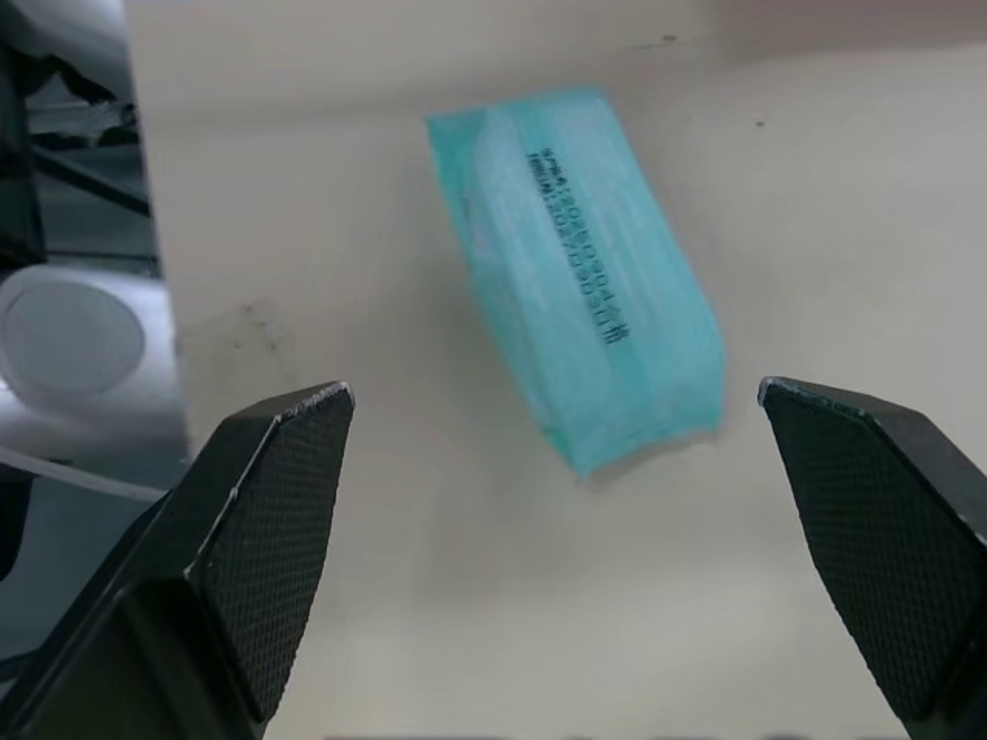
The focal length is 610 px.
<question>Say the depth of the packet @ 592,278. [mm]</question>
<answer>About 132 millimeters.</answer>
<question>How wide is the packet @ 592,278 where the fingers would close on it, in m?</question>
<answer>About 0.047 meters.</answer>
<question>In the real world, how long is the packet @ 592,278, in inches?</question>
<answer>About 3.5 inches.</answer>
